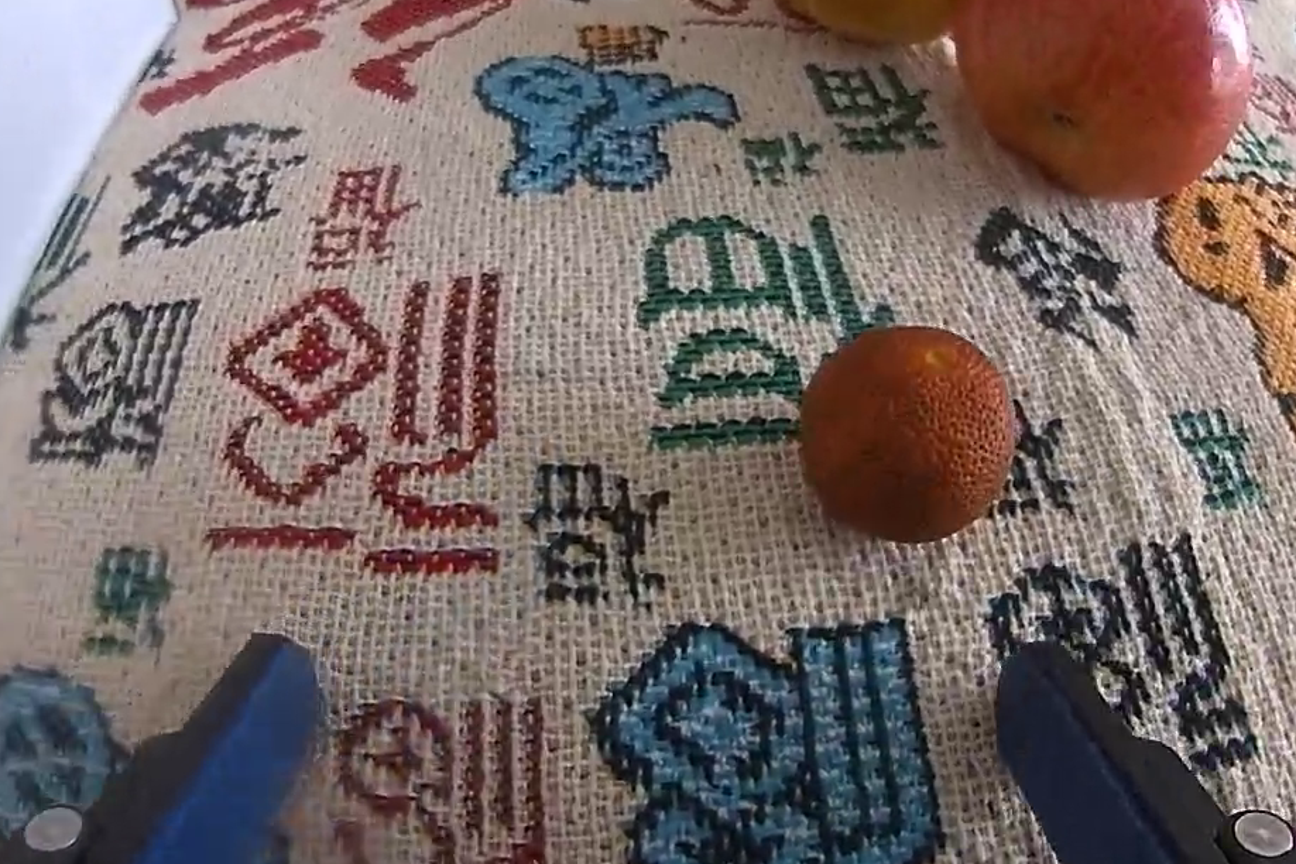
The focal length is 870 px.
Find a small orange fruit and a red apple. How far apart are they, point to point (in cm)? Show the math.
Small orange fruit: pixel (905, 417), depth ~ 11.2 cm
Red apple: pixel (1100, 27), depth ~ 14.1 cm
Offset in the image plane ~ 9.2 cm
Depth offset = 14.1 - 11.2 = 2.9 cm
Straight-line distance = sqrt(offset in the image plane**2 + depth offset**2) = sqrt(9.2**2 + 2.9**2) = 9.6 cm
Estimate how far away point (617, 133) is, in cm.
18.7
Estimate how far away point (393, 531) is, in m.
0.129
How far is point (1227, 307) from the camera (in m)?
0.157
